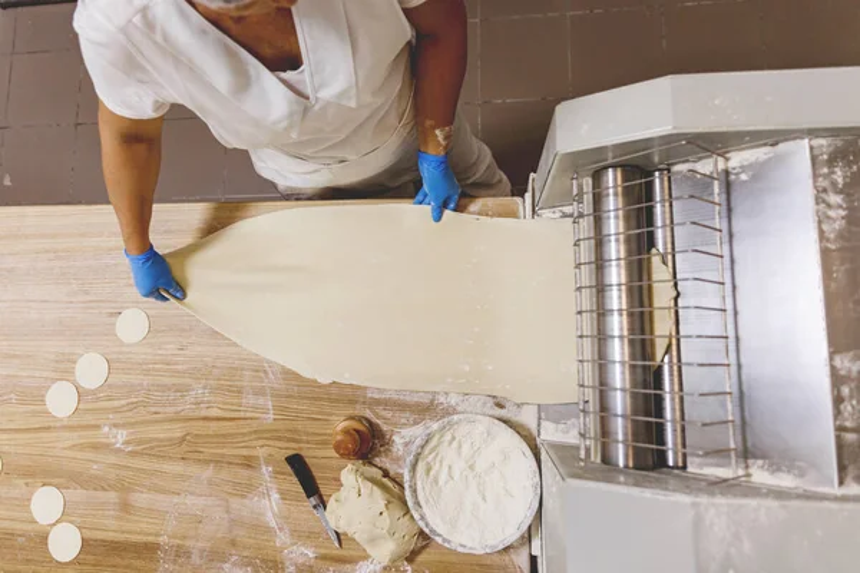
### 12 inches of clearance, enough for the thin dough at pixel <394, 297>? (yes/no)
No

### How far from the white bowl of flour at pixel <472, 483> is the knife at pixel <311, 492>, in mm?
The distance from the knife at pixel <311, 492> to the white bowl of flour at pixel <472, 483> is 356 millimetres.

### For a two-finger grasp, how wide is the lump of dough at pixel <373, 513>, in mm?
The lump of dough at pixel <373, 513> is roughly 144 millimetres across.

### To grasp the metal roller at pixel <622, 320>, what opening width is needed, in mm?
To fit around the metal roller at pixel <622, 320>, the fingers should spread 88 millimetres.

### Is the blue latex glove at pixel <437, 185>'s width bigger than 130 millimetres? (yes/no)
No

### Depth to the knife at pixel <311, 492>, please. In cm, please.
The z-distance from the camera to the knife at pixel <311, 492> is 167.7 centimetres.

